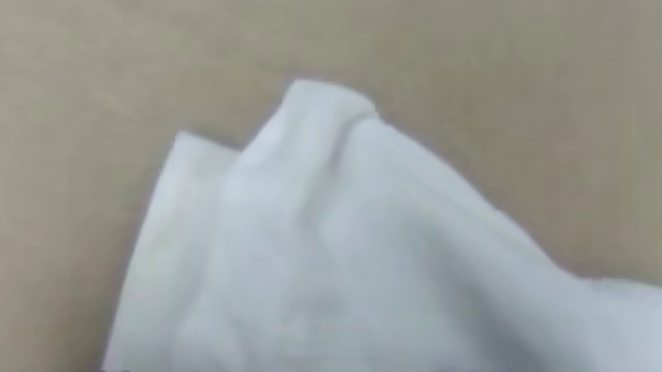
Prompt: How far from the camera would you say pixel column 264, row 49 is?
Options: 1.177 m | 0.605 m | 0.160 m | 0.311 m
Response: 0.160 m

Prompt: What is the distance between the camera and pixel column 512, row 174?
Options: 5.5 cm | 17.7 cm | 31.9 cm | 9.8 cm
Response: 17.7 cm

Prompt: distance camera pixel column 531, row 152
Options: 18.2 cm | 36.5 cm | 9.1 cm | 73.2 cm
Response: 18.2 cm

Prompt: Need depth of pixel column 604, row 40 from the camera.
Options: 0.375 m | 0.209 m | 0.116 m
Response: 0.209 m

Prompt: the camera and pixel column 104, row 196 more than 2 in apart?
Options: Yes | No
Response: Yes

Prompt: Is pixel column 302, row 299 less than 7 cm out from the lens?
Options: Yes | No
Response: No

